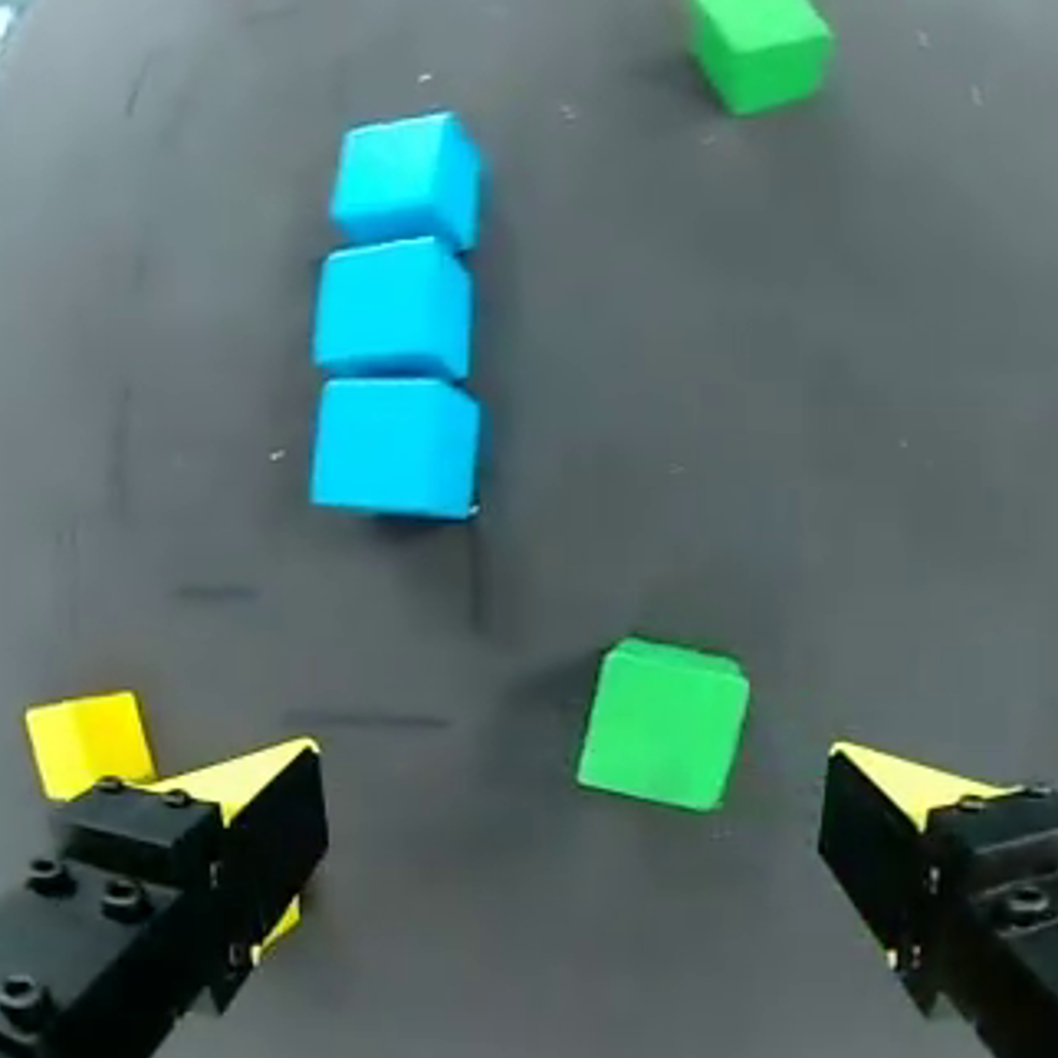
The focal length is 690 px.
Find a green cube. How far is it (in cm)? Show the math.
Position in the image: (665, 724)
Edges: (589, 708), (740, 740)
Size in the image = √((740 − 589)² + (740 − 708)²) = 154 px
Physical size ≈ 3.2 cm
Depth = focal length × physical size ÷ size in the image = 690 × 3.2 ÷ 154 = 14.3 cm
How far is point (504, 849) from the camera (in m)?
0.167
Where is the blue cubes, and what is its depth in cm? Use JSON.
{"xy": [392, 307], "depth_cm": 15.6}
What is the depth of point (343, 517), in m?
0.184
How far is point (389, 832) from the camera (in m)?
0.173
